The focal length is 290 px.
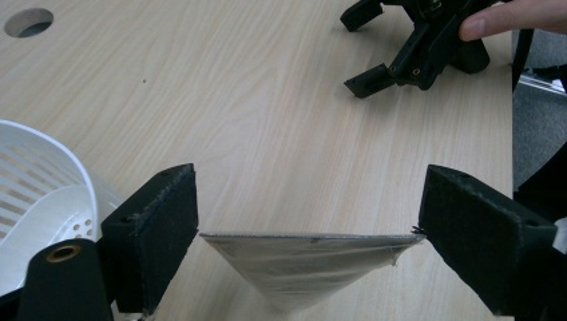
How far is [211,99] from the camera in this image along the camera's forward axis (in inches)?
11.06

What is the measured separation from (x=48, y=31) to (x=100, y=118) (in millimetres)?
147

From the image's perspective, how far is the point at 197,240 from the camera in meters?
0.219

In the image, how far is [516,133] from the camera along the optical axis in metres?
1.058

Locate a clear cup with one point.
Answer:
(304,264)

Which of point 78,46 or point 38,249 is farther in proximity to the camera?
point 78,46

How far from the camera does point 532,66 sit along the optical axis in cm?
116.8

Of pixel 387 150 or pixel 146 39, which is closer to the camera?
pixel 387 150

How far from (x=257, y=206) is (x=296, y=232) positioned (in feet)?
0.120

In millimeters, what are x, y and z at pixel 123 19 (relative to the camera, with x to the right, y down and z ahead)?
(-183, -162, 330)

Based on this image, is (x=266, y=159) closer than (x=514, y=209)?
No

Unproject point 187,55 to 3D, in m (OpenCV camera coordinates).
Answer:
(-0.101, -0.111, 0.306)

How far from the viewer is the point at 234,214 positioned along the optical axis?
22.9 centimetres

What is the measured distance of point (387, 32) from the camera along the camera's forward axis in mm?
333

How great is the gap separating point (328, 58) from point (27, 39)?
0.325 meters

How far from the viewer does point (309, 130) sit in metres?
0.268

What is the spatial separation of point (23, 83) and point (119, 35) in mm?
104

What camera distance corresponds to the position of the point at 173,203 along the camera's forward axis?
8.2 centimetres
